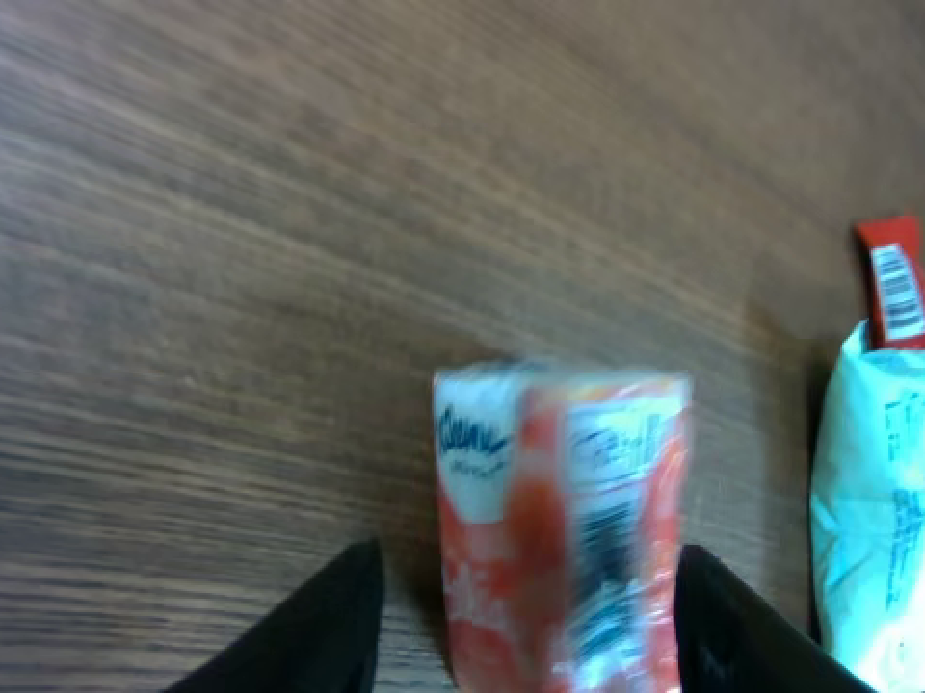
If x were measured rightward from the left edge, which of the barcode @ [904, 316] and the image centre would have the higher x, the centre or the object?
the object
If the teal plastic packet @ [908, 507] were stacked directly on top of the red-and-white packet @ [561, 443], which way would the teal plastic packet @ [908, 507] have to shift sideways in the image: right or left?
left
Would it be correct to say the red-and-white packet @ [561, 443] sits farther from the lens than the barcode?
no
Would cropping away the right half of this picture keep the barcode in view?
no
Would a gripper entering from the right border of the photo reach the teal plastic packet @ [908, 507] sooner than one entering from the left border?
yes
